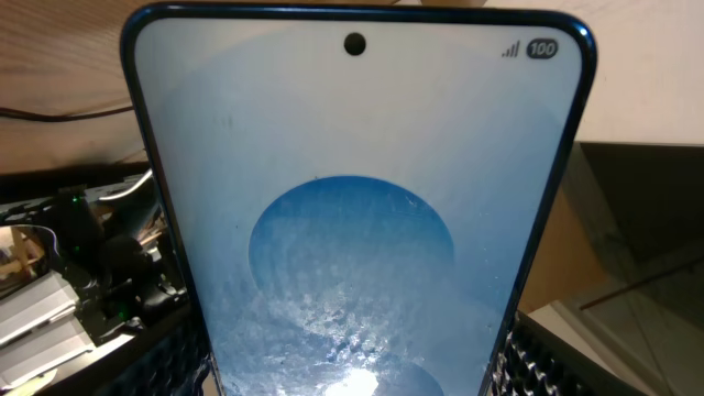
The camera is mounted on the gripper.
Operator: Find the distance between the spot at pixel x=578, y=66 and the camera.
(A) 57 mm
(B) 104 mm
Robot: A
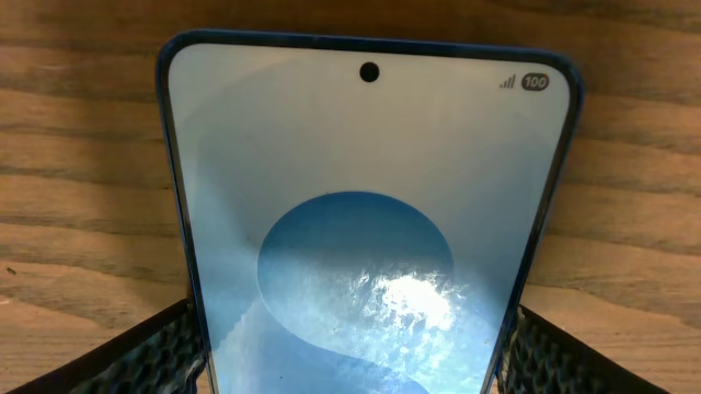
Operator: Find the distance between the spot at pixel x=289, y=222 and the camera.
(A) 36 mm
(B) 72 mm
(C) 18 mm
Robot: B
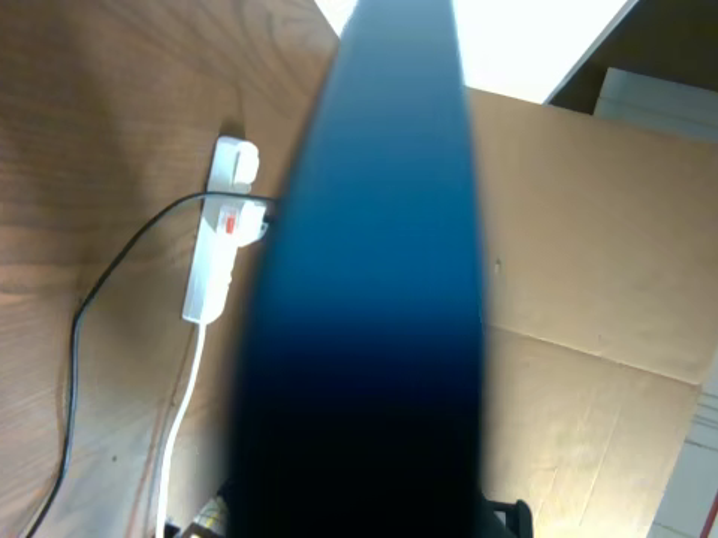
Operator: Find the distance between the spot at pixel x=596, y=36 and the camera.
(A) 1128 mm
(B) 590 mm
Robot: B
